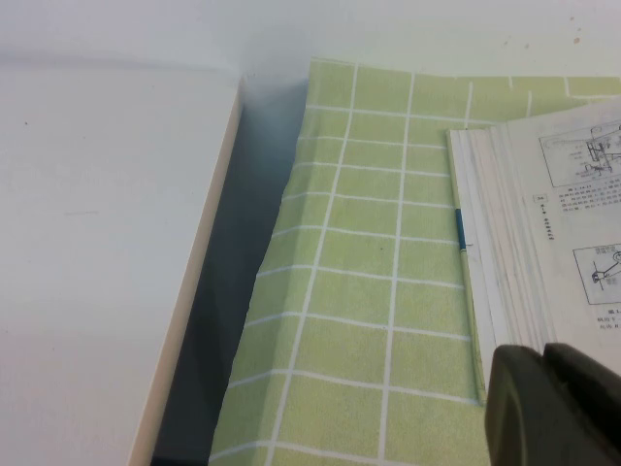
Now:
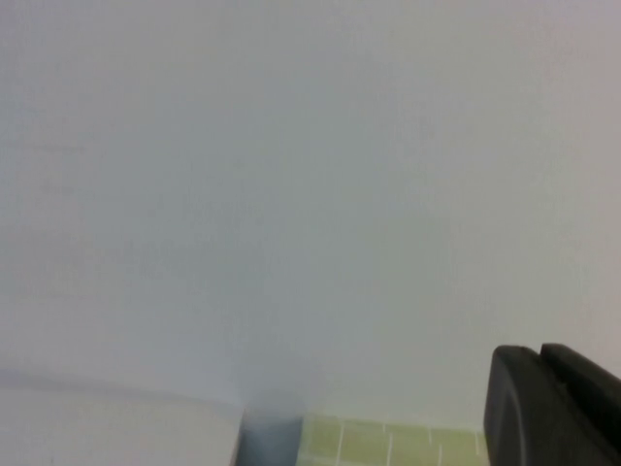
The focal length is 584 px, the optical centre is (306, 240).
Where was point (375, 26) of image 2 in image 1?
out of view
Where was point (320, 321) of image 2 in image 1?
out of view
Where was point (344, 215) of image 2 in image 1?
out of view
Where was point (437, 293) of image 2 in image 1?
out of view
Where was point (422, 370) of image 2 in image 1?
out of view
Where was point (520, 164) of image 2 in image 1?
out of view
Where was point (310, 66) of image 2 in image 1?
out of view
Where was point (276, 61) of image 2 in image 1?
out of view
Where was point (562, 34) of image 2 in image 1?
out of view
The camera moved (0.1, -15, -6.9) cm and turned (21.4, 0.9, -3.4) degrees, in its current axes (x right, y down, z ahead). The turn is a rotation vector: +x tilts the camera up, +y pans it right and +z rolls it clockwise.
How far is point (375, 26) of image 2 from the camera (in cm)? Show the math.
Same point in image 1: out of view, so can't triangulate
Estimated depth ≈ 50.6 cm
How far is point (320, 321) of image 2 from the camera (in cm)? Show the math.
Same point in image 1: out of view, so can't triangulate
Estimated depth ≈ 61.7 cm
